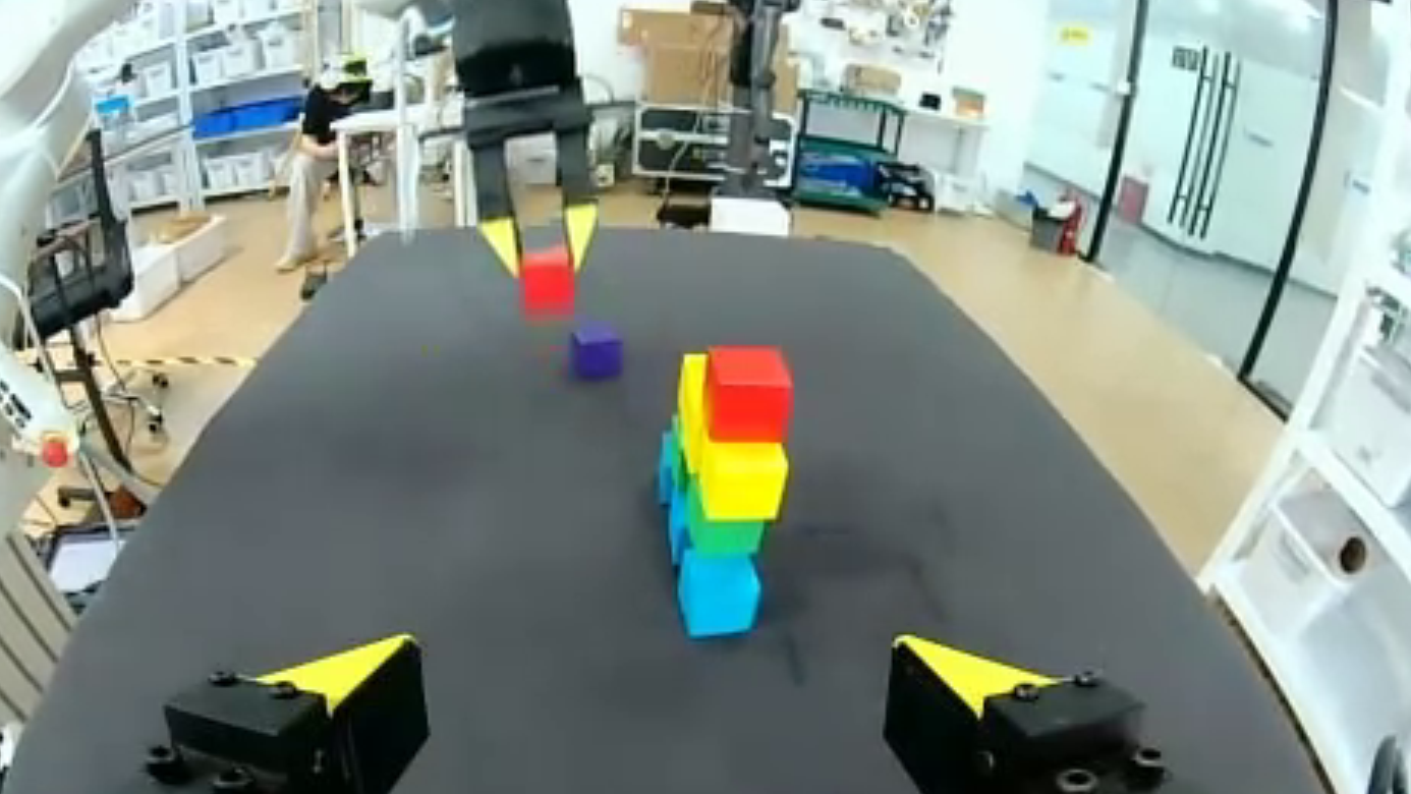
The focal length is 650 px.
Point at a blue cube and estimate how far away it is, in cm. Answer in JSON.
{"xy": [716, 581], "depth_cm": 27.9}
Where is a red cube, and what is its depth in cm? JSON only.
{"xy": [752, 395], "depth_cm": 25.3}
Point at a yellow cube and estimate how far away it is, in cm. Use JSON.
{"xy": [743, 474], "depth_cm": 26.0}
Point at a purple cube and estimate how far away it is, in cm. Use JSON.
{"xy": [594, 343], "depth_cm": 46.1}
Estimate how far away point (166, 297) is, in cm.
227.8
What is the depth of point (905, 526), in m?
0.362
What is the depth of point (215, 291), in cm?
236.2
